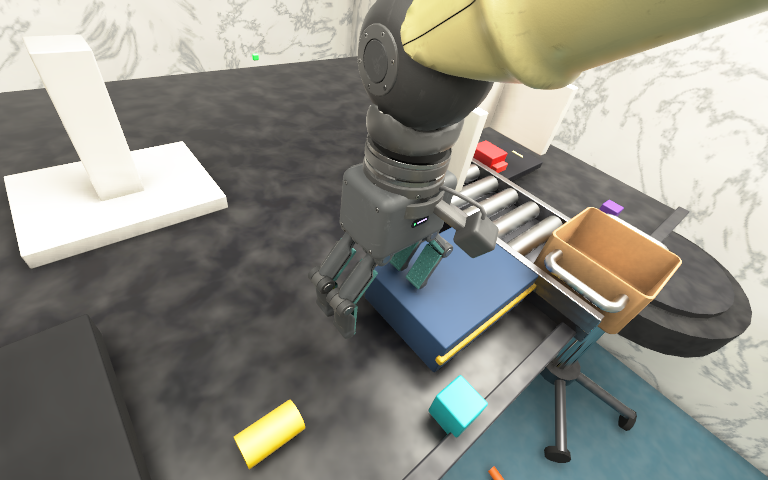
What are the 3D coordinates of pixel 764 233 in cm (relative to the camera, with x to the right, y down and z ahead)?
(106.2, -1.8, 100.5)

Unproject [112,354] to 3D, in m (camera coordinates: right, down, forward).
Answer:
(-0.259, 0.109, 0.344)

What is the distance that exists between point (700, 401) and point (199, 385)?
1.684m

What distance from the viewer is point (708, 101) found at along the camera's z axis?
0.994 meters

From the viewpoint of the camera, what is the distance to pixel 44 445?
0.256 metres

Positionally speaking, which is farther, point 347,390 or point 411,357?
point 411,357

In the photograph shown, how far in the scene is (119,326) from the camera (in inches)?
14.36

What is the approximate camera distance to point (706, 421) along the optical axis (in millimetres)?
1303

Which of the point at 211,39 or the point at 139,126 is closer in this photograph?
the point at 139,126

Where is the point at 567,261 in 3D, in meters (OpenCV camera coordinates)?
(0.215, 0.025, 0.422)

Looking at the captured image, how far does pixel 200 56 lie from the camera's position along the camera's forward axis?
5.206 feet

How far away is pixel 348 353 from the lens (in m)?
0.379

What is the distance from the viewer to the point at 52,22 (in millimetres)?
1237

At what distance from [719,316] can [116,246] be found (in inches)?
46.41

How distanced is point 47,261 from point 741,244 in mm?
1562

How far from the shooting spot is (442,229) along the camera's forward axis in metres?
0.544

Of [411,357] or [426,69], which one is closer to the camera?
[426,69]

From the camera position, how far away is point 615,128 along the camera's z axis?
118.8 cm

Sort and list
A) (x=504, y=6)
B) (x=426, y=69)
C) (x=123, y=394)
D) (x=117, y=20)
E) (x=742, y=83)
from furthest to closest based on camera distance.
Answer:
(x=117, y=20), (x=742, y=83), (x=123, y=394), (x=426, y=69), (x=504, y=6)

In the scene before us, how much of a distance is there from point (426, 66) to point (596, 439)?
1.474 m

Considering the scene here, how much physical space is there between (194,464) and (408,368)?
204mm

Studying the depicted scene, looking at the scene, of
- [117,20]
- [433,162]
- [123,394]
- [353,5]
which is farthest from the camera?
[353,5]

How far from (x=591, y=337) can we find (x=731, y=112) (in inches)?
28.50
